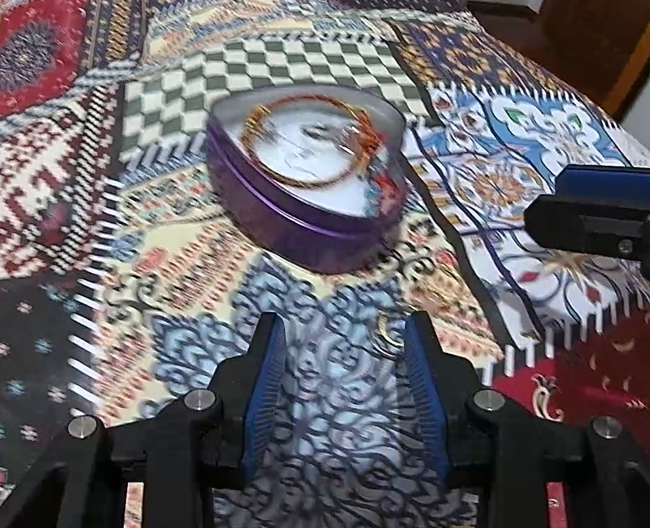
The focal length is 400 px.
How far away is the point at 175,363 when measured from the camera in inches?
5.93

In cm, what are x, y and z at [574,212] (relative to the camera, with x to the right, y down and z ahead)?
(8.1, -1.5, 11.2)

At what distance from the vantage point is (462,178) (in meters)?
0.221

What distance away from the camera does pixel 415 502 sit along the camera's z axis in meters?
0.121

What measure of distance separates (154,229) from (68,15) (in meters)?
0.452

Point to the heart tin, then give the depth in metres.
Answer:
(306, 220), 0.152 metres

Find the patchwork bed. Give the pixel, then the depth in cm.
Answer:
(37, 220), 18.9 cm

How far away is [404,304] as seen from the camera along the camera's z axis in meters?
0.165

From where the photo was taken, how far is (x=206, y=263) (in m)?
0.176

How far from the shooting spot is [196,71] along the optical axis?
238 millimetres

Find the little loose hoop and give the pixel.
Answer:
[388, 335]

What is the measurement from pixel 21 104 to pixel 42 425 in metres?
0.422

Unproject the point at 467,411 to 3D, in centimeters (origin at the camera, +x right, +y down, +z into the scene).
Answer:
(2.8, 3.1, 7.5)

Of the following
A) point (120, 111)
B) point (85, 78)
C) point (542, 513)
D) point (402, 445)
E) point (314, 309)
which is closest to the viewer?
point (542, 513)

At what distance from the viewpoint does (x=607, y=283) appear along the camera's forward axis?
16.0 cm

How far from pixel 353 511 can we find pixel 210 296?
0.105 meters

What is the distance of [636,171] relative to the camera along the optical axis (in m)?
0.115

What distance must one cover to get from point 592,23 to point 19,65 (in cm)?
212.3

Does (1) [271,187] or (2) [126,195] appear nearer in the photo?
(1) [271,187]

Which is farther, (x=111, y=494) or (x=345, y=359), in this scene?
(x=345, y=359)
